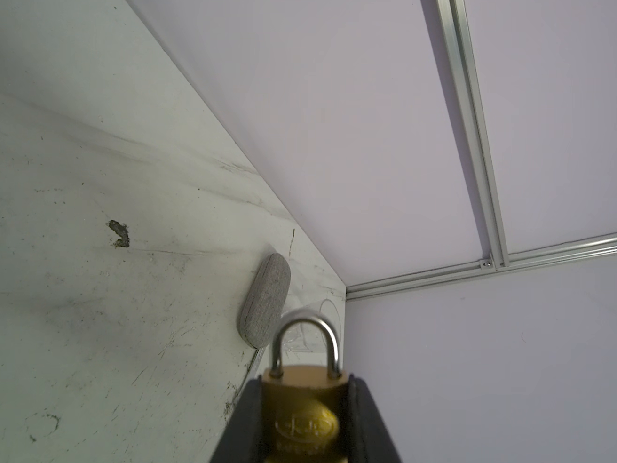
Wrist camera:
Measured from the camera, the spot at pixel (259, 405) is 8.0 centimeters away.
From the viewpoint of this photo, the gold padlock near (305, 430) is 7.4 centimeters away.
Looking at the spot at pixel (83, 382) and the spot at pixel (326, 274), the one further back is the spot at pixel (326, 274).
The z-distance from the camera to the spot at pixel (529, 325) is 67.9 centimeters.
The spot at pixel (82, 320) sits 30.2 centimeters from the camera.
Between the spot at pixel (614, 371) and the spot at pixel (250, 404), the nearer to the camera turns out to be the spot at pixel (250, 404).
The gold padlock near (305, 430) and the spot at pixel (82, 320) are 31.3 centimeters apart.
